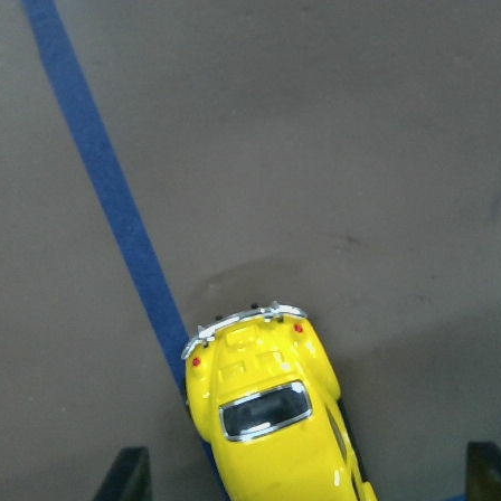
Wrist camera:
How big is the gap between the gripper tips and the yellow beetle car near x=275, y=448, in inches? The gap is 1 in.
